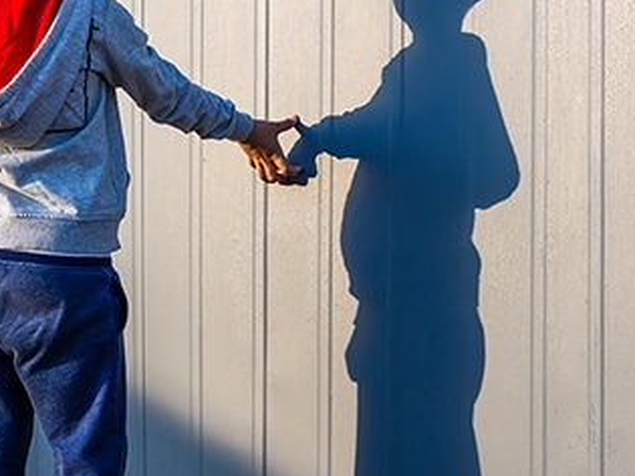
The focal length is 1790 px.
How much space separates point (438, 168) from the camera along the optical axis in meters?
3.16

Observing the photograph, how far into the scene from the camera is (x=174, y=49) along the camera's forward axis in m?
3.59

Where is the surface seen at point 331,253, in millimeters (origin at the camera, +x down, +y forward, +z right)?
(28, 3333, 27)

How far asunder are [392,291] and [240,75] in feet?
1.77

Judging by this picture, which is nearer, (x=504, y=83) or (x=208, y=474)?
(x=504, y=83)

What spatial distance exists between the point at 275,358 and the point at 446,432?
1.37 ft

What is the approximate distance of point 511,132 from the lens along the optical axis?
305 centimetres

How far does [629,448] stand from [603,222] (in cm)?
38

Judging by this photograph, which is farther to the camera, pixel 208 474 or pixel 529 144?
pixel 208 474

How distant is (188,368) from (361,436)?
47 centimetres

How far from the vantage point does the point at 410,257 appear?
10.6 ft

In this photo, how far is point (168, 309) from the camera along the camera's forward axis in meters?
3.66

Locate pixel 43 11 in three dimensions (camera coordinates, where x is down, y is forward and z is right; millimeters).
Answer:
(-362, 2904, -436)

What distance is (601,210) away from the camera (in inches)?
115

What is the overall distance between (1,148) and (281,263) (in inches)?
26.2

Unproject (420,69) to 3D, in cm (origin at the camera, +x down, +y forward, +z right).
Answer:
(-30, 317, 18)

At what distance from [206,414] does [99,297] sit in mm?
671

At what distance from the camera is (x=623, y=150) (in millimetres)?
2890

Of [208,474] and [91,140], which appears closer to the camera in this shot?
[91,140]

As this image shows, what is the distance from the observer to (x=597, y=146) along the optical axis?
2.92 metres

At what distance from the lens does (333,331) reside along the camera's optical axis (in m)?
3.35
